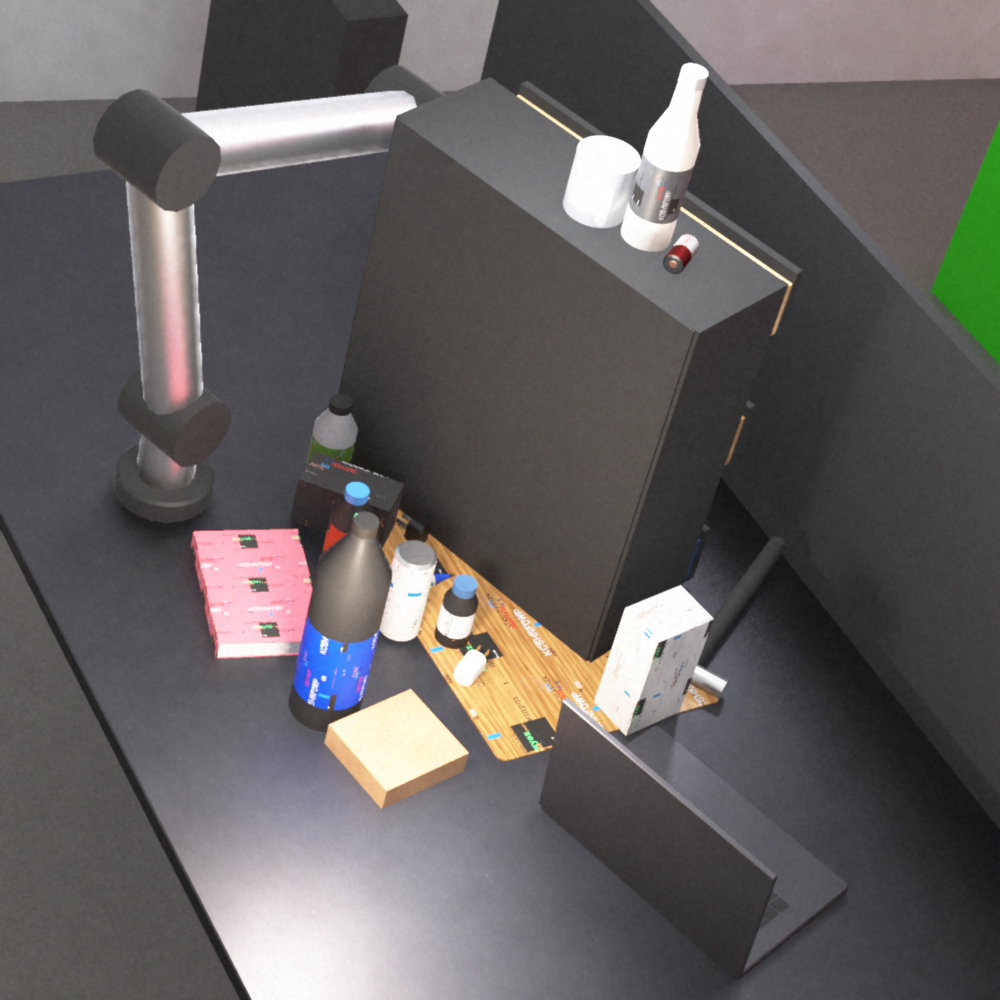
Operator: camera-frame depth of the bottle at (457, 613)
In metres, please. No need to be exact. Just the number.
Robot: 3.0
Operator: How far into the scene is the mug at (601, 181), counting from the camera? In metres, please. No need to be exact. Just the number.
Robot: 2.8
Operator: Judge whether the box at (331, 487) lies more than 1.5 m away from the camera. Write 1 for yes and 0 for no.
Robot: 1
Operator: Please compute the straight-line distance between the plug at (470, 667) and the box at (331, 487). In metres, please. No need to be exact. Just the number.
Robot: 0.3
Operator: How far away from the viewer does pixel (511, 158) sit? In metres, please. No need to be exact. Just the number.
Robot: 2.9
